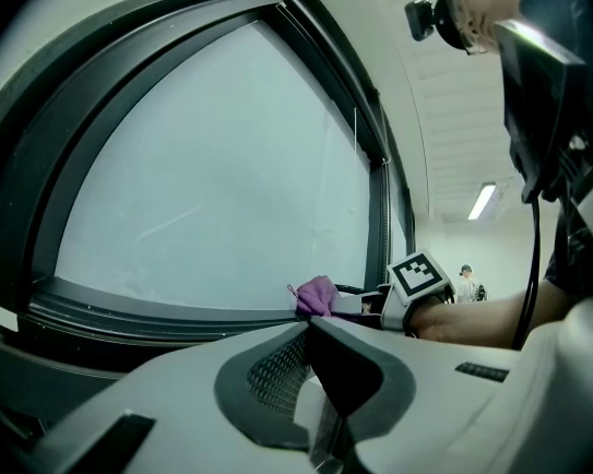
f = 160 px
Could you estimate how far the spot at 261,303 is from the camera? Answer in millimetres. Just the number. 270
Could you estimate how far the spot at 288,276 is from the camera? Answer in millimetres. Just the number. 323
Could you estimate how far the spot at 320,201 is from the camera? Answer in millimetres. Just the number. 424
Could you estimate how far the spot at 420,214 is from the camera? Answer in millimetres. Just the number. 2639
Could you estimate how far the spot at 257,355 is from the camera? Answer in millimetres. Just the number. 64
